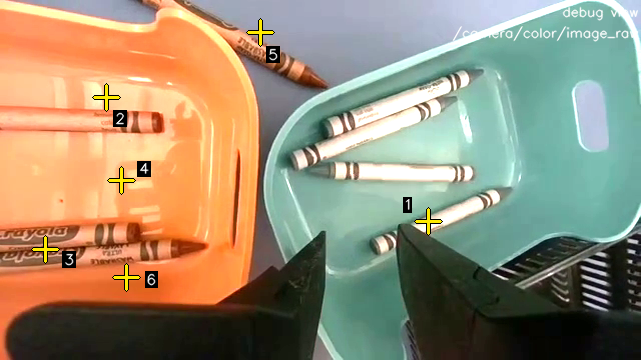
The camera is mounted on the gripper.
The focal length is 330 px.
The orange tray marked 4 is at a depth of 13.1 cm.
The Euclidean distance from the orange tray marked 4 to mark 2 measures 3.3 cm.
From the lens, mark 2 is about 12.4 cm away.
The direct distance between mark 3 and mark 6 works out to 3.0 cm.
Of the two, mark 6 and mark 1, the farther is mark 1.
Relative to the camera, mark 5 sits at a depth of 14.0 cm.
